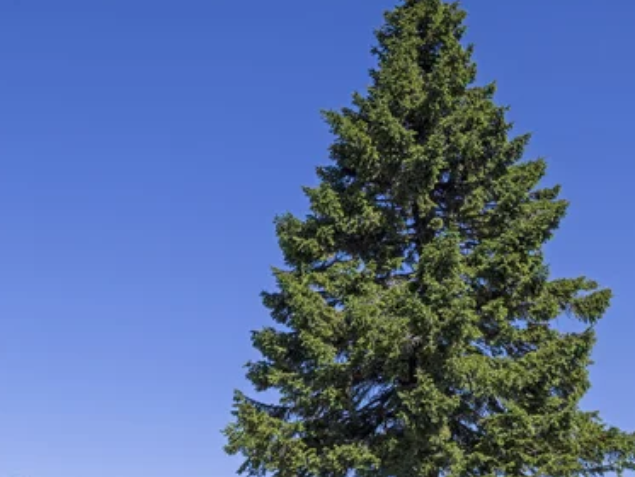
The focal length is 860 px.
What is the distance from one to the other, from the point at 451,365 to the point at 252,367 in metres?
6.27

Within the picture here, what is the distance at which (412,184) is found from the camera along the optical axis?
26.1 metres

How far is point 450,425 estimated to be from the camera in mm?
24452

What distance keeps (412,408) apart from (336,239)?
6.12 metres

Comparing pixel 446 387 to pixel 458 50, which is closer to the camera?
pixel 446 387

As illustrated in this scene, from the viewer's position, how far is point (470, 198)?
2633cm

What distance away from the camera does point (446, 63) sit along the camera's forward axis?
2781 centimetres

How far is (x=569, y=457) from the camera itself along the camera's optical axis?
914 inches

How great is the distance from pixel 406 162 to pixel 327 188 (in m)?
2.43

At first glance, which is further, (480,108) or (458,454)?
(480,108)

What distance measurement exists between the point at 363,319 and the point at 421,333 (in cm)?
157

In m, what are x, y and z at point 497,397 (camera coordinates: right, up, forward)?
(4.91, -4.33, 23.63)

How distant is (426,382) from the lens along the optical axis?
2238cm

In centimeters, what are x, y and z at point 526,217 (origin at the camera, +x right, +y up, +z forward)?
(633, 64, 2628)

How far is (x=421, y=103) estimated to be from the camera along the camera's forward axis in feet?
86.4

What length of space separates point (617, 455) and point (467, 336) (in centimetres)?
553

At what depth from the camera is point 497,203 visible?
85.9ft

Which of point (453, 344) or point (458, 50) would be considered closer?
point (453, 344)

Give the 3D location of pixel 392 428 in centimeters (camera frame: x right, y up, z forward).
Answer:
(211, -535, 2445)

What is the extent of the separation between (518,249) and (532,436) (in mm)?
5338

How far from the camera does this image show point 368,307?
23.1 meters
